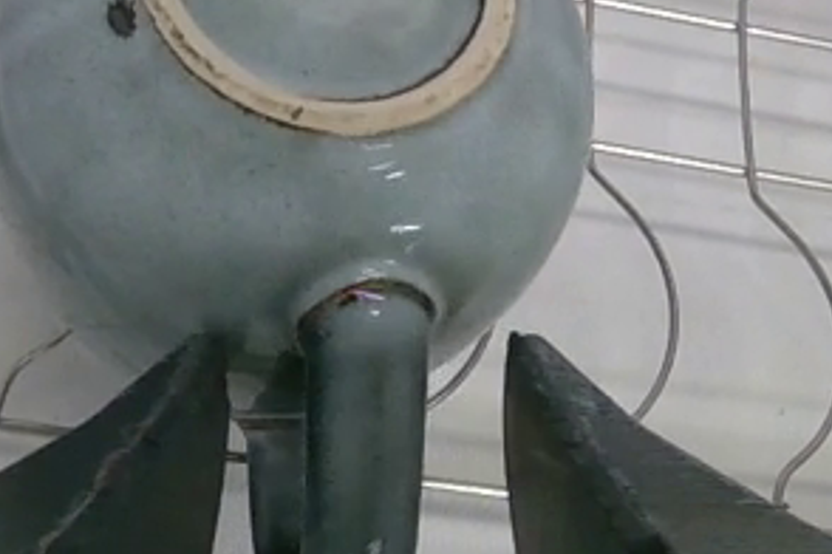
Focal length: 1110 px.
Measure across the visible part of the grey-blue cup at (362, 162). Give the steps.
Actual size: about 8.1 cm
Endpoints: (92, 341), (577, 22)
Size in the image = sqrt((577 - 92)^2 + (341 - 22)^2) = 581 px
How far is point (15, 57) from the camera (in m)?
0.148
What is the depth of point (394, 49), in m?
0.144
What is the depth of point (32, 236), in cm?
14.9
